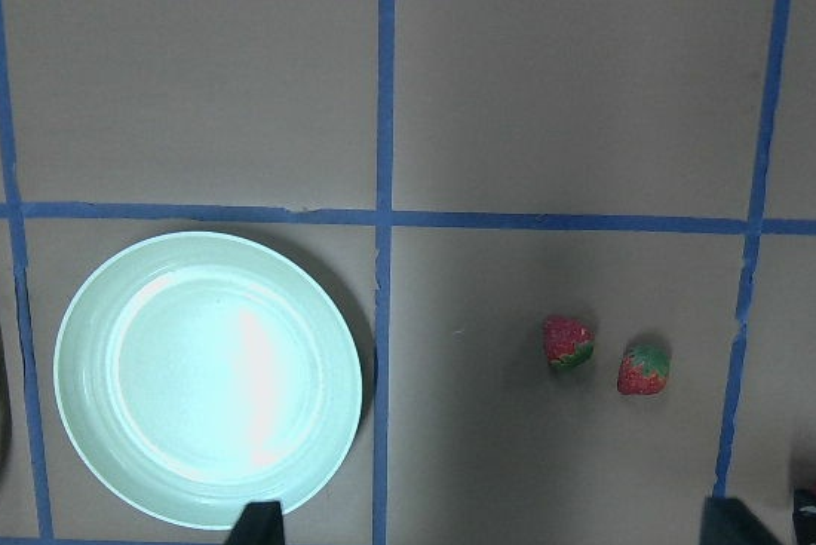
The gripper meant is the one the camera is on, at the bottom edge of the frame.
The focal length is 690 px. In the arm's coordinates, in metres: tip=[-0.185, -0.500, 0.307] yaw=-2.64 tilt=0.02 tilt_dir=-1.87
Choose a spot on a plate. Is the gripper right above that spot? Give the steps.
Plate: at (209, 383)
Going straight down, the gripper lands at: (461, 324)
Gap right in the image ~ -0.169 m
Gap up in the image ~ -0.036 m
Image right, in the arm's axes = (cos(yaw), sin(yaw)) = (cos(-2.64), sin(-2.64)) = (-0.877, -0.481)
Image up, in the arm's axes = (-sin(yaw), cos(yaw)) = (0.481, -0.877)
Move = gap right * image right + gap up * image up = -0.169 * (-0.877, -0.481) + (-0.036) * (0.481, -0.877) = (0.131, 0.113) m
Goal = tip + move = (-0.185, -0.500) + (0.131, 0.113) = (-0.054, -0.387) m
Distance to move = sqrt(0.131**2 + 0.113**2) = 0.173 m
Lined up (within 0.02 m)? 0.173 >= 0.02, so no
